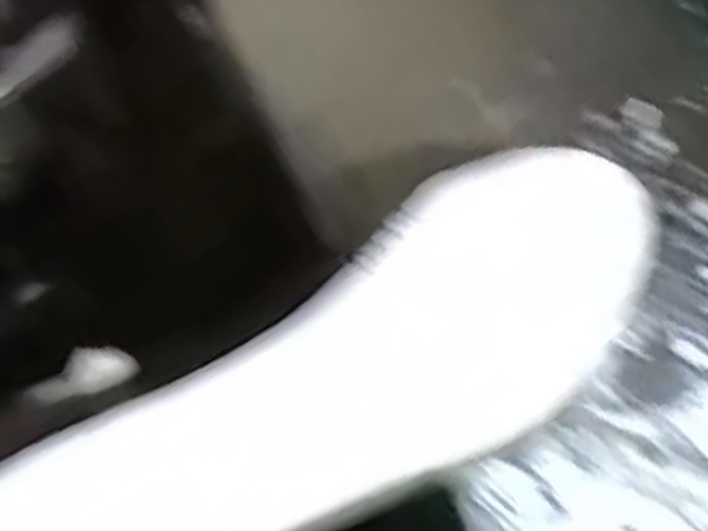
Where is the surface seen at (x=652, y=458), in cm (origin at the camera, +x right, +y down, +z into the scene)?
(11.6, 7.5, 36.9)

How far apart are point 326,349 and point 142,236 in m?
0.757

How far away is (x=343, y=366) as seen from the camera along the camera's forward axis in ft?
1.028

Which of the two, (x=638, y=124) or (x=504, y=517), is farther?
(x=638, y=124)

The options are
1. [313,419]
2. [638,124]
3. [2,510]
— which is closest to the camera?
[2,510]

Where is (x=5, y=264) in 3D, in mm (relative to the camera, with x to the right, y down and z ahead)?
(-366, -1, 987)

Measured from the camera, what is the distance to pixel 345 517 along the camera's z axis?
0.999 feet

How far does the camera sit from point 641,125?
45.0 cm

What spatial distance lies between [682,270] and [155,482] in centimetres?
24.6

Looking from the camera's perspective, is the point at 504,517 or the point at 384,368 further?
the point at 504,517

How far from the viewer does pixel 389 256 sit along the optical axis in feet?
1.073

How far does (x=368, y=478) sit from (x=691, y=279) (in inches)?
7.36

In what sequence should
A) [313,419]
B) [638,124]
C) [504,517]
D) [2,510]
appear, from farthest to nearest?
[638,124]
[504,517]
[313,419]
[2,510]

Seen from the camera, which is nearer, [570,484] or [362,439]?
[362,439]

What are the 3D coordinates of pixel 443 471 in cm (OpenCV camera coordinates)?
(2.9, 6.8, 31.2)

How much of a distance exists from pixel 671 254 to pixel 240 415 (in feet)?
0.710

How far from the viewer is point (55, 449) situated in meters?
0.285

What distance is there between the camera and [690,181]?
441 mm

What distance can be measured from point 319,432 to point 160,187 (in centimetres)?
73.9

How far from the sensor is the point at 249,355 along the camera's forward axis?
1.002 ft

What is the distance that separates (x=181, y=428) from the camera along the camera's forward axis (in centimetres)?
29.6

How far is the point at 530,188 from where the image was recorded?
0.352 m

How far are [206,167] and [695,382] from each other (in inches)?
27.68
